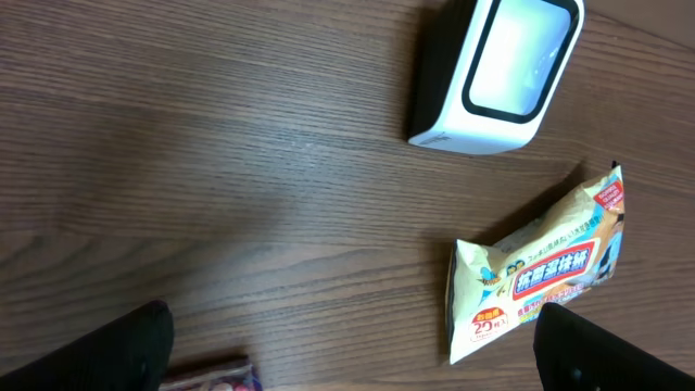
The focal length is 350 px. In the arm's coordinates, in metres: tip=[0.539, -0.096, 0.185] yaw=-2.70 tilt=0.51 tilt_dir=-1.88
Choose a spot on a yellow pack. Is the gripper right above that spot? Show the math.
Yellow pack: pixel (551, 261)
Going straight down, the gripper lands at: (260, 218)
Error right in the image ≈ 0.251 m
Error up in the image ≈ -0.045 m
Image right, in the arm's axes = (cos(yaw), sin(yaw)) = (cos(-2.70), sin(-2.70)) = (-0.904, -0.427)
Image up, in the arm's axes = (-sin(yaw), cos(yaw)) = (0.427, -0.904)
Move = error right * image right + error up * image up = 0.251 * (-0.904, -0.427) + (-0.045) * (0.427, -0.904) = (-0.246, -0.066) m
Target = tip + move = (0.539, -0.096) + (-0.246, -0.066) = (0.293, -0.162) m
Distance to move = sqrt((-0.246)^2 + (-0.066)^2) = 0.255 m
Lined up (within 0.02 m)? 0.255 >= 0.02, so no
